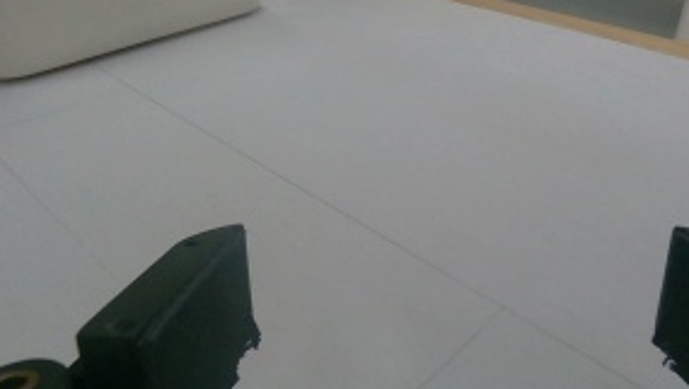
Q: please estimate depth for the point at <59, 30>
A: 0.384 m.
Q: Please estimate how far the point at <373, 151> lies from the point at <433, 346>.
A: 0.136 m.
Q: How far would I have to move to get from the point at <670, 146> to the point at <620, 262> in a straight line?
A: 0.112 m.
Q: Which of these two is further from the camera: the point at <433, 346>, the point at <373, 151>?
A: The point at <373, 151>.
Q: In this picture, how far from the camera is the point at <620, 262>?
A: 0.207 m.
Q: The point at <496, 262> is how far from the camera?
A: 0.213 m.
